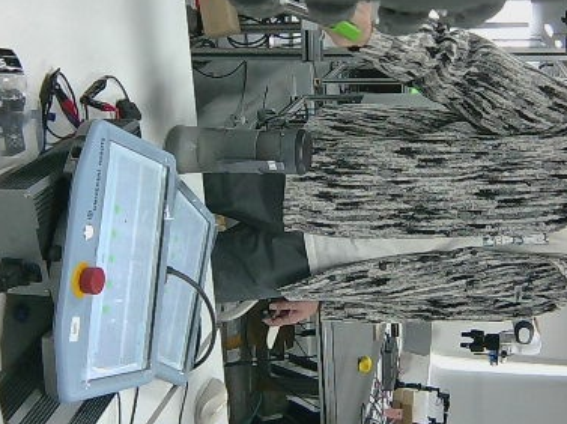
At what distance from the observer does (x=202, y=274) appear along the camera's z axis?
1.094 metres

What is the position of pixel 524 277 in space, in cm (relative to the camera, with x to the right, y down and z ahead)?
(42.1, 11.5, 120.0)

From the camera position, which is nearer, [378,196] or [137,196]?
[137,196]

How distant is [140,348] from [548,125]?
2.442ft

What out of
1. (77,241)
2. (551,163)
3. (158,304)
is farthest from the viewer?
(551,163)

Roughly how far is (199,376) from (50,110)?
0.638 metres

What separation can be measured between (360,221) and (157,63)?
0.434m

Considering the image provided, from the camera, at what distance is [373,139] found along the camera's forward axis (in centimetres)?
122.5

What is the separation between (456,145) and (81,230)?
0.678 m

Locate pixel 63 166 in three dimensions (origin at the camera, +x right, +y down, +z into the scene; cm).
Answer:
(-23.9, -5.1, 77.7)

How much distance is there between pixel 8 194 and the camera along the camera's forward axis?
27.77 inches

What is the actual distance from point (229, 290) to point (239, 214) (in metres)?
0.153

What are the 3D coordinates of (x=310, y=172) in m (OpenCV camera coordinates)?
(0.048, -0.070, 1.223)

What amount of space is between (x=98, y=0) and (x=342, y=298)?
2.238 ft

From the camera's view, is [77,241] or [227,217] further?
[227,217]

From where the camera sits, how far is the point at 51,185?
2.456ft

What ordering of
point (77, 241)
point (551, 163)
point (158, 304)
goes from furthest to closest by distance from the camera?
point (551, 163) > point (158, 304) > point (77, 241)

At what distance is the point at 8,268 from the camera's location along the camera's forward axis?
72.0cm

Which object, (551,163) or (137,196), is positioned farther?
(551,163)

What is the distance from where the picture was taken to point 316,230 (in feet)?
4.071

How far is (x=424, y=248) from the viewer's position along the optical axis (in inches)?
47.47

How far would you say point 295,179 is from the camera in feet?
4.054

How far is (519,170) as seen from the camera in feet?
3.756
